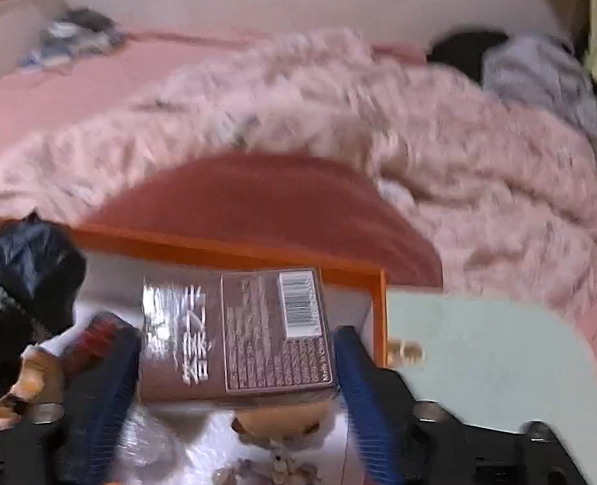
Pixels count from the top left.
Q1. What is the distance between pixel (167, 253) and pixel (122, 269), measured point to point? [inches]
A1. approximately 1.5 inches

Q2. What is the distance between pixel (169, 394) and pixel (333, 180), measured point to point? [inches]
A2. approximately 11.3 inches

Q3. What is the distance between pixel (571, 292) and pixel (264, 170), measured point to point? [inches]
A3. approximately 21.5 inches

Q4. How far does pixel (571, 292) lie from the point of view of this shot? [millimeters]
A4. approximately 544 millimeters

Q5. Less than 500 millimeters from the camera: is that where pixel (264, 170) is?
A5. yes

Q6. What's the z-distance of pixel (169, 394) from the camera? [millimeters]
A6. approximately 100 millimeters

